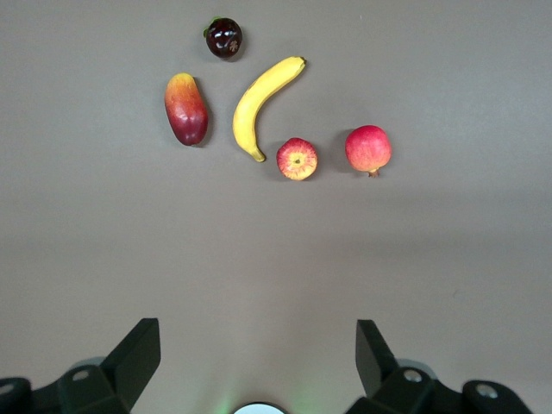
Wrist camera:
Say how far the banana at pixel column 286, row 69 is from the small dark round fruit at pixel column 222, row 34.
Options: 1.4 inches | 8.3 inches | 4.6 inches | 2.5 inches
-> 4.6 inches
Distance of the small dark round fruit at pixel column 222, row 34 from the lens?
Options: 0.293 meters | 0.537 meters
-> 0.537 meters
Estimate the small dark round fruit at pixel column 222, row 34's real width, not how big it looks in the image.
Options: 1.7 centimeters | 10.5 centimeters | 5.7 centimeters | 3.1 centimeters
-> 5.7 centimeters
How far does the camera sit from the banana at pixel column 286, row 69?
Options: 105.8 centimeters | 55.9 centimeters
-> 55.9 centimeters
